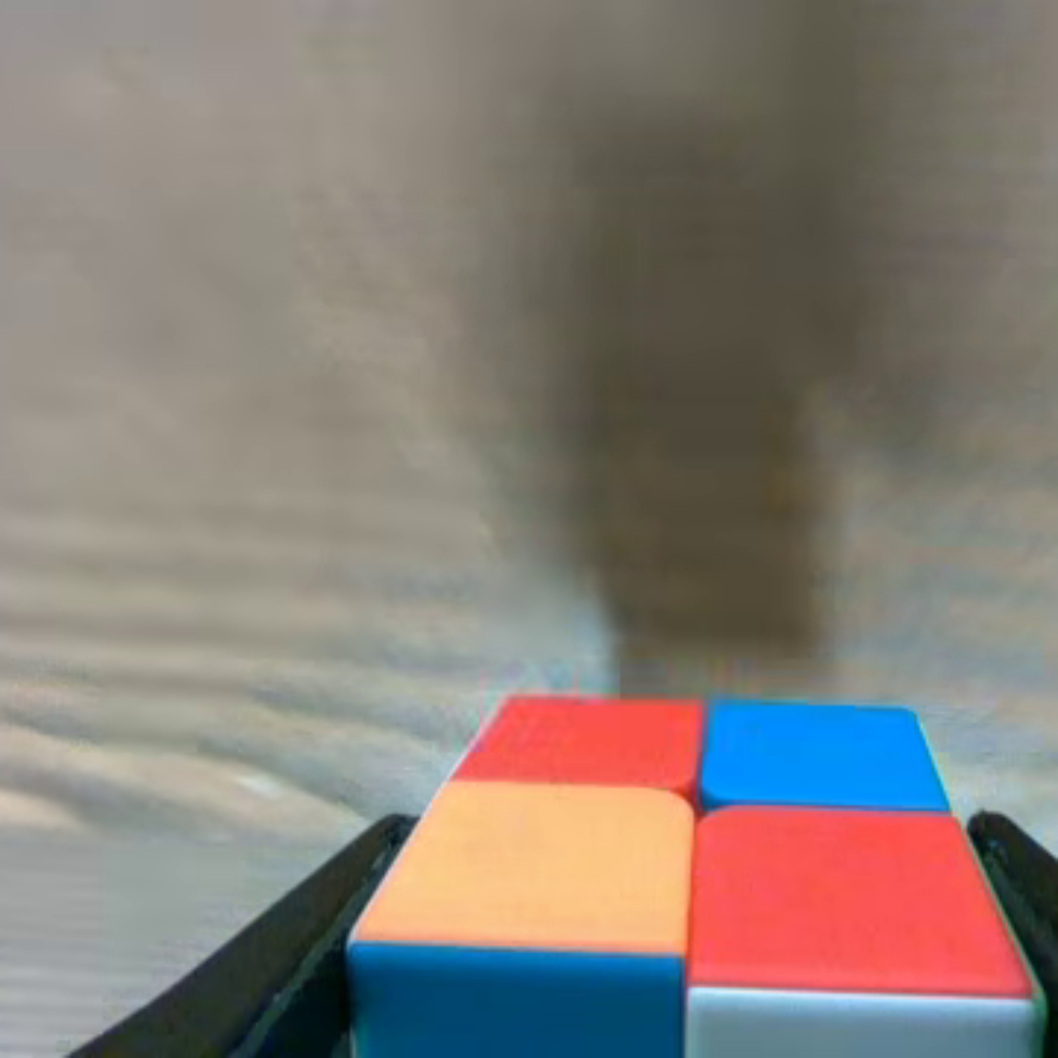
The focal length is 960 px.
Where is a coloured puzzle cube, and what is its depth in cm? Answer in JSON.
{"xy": [592, 927], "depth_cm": 7.0}
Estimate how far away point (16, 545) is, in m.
0.181
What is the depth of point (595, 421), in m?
0.170
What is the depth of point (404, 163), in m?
0.170
